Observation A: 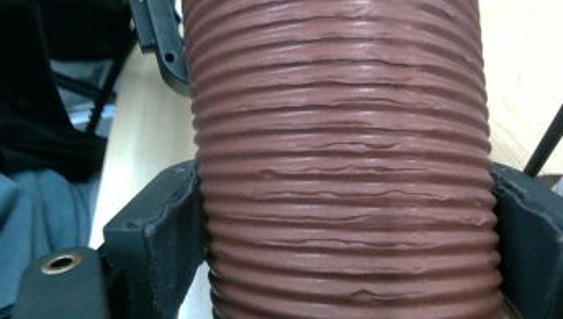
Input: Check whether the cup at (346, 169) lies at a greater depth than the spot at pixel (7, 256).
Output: no
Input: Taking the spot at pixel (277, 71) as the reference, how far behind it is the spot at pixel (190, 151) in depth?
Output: 220 mm
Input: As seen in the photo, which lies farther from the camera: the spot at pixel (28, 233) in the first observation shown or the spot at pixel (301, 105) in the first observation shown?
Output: the spot at pixel (28, 233) in the first observation shown
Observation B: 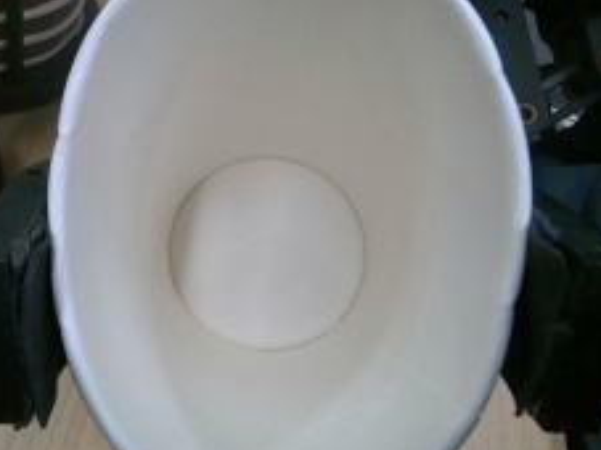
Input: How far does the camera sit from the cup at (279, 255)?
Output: 142 mm
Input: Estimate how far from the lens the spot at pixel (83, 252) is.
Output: 81 mm
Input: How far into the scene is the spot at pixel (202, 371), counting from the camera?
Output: 108 mm
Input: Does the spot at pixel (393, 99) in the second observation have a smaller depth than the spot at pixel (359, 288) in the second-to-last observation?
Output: no
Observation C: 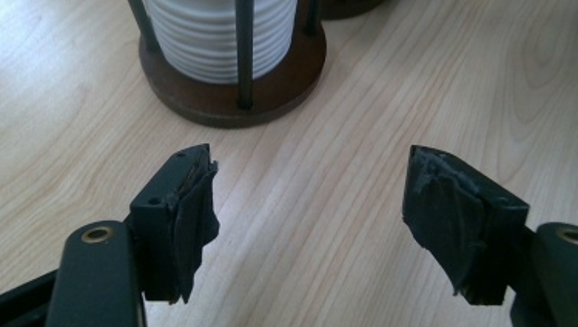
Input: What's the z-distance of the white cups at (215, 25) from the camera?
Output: 141 mm
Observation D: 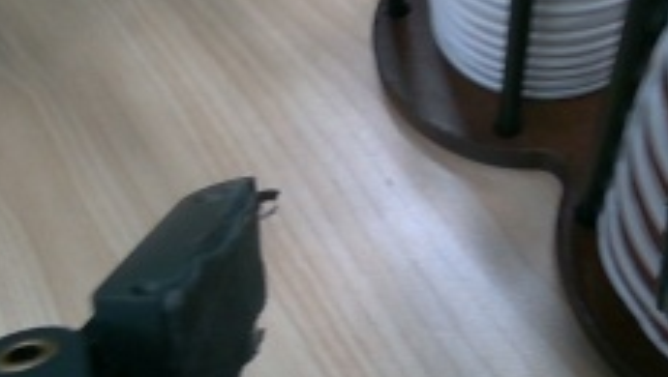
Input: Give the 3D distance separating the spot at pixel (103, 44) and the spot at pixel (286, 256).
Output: 126 mm
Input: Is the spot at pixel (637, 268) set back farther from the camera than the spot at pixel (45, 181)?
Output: no
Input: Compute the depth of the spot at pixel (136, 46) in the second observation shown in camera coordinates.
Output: 82 mm
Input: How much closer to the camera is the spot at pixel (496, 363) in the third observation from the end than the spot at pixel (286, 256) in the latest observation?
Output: 115 mm
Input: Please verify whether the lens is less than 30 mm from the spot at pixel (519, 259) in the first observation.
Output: no
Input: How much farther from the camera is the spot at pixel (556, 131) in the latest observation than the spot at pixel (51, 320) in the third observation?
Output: 142 mm
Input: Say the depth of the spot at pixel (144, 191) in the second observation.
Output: 108 mm
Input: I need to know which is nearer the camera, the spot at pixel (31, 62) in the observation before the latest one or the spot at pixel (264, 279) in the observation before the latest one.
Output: the spot at pixel (264, 279) in the observation before the latest one
